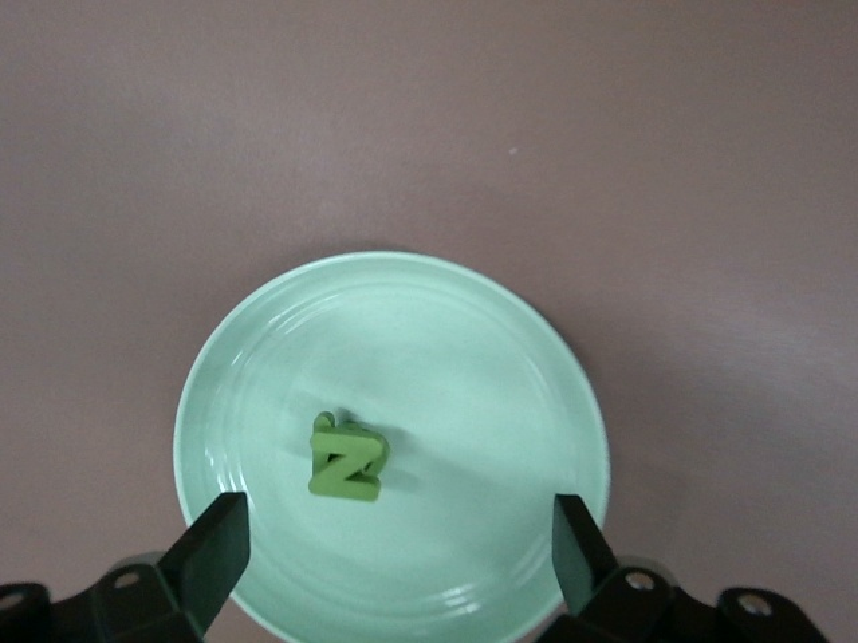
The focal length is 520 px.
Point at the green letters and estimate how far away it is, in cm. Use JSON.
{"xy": [350, 460], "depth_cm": 24.1}
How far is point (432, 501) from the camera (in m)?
0.26
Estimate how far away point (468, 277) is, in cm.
22.2
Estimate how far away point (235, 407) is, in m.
0.26
